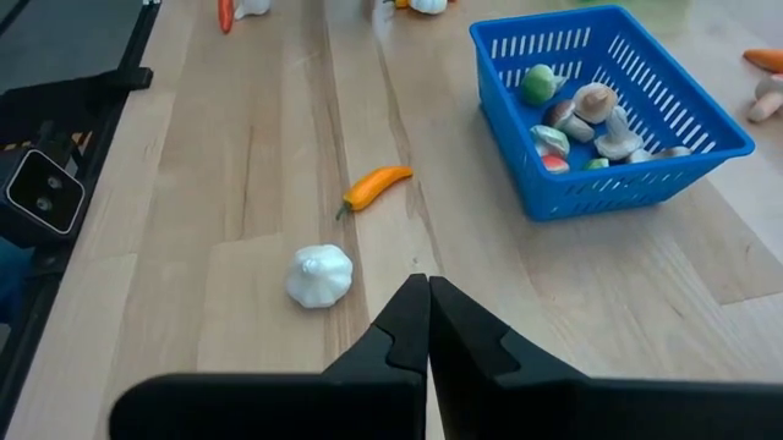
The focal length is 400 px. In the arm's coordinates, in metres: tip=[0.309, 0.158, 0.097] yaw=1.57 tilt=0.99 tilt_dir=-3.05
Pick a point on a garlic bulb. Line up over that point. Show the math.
Garlic bulb: at (322, 267)
Where the gripper would land: (444, 387)
Error right in the image: about -0.058 m
Error up in the image: about 0.055 m
Image right, in the arm's axes = (cos(yaw), sin(yaw)) = (cos(1.57), sin(1.57)) = (0.001, 1.000)
Image up, in the arm's axes = (-sin(yaw), cos(yaw)) = (-1.000, 0.001)
Move = error right * image right + error up * image up = -0.058 * (0.001, 1.000) + 0.055 * (-1.000, 0.001) = (-0.055, -0.058) m
New position = tip + move = (0.309, 0.158) + (-0.055, -0.058) = (0.254, 0.100) m
Length of the move = sqrt((-0.055)^2 + (-0.058)^2) = 0.080 m
Lined up to begin with (within 0.02 m)? 0.080 >= 0.02, so no
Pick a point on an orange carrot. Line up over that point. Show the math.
Orange carrot: at (756, 56)
Where the gripper would land: (444, 387)
Error right in the image: about 0.274 m
Error up in the image: about 0.253 m
Image right, in the arm's axes = (cos(yaw), sin(yaw)) = (cos(1.57), sin(1.57)) = (0.001, 1.000)
Image up, in the arm's axes = (-sin(yaw), cos(yaw)) = (-1.000, 0.001)
Move = error right * image right + error up * image up = 0.274 * (0.001, 1.000) + 0.253 * (-1.000, 0.001) = (-0.253, 0.274) m
New position = tip + move = (0.309, 0.158) + (-0.253, 0.274) = (0.056, 0.432) m
Length of the move = sqrt((-0.253)^2 + 0.274^2) = 0.373 m
Lined up to begin with (within 0.02 m)? 0.373 >= 0.02, so no
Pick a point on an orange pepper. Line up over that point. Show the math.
Orange pepper: at (368, 188)
Where the gripper would land: (444, 387)
Error right in the image: about -0.039 m
Error up in the image: about 0.120 m
Image right, in the arm's axes = (cos(yaw), sin(yaw)) = (cos(1.57), sin(1.57)) = (0.001, 1.000)
Image up, in the arm's axes = (-sin(yaw), cos(yaw)) = (-1.000, 0.001)
Move = error right * image right + error up * image up = -0.039 * (0.001, 1.000) + 0.120 * (-1.000, 0.001) = (-0.120, -0.039) m
New position = tip + move = (0.309, 0.158) + (-0.120, -0.039) = (0.189, 0.119) m
Length of the move = sqrt((-0.120)^2 + (-0.039)^2) = 0.126 m
Lined up to begin with (within 0.02 m)? 0.126 >= 0.02, so no
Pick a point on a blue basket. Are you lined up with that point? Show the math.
Blue basket: at (591, 42)
Where the gripper would land: (444, 387)
Error right in the image: about 0.129 m
Error up in the image: about 0.236 m
Image right, in the arm's axes = (cos(yaw), sin(yaw)) = (cos(1.57), sin(1.57)) = (0.001, 1.000)
Image up, in the arm's axes = (-sin(yaw), cos(yaw)) = (-1.000, 0.001)
Move = error right * image right + error up * image up = 0.129 * (0.001, 1.000) + 0.236 * (-1.000, 0.001) = (-0.236, 0.129) m
New position = tip + move = (0.309, 0.158) + (-0.236, 0.129) = (0.073, 0.287) m
Length of the move = sqrt((-0.236)^2 + 0.129^2) = 0.269 m
Lined up (within 0.02 m)? 0.269 >= 0.02, so no
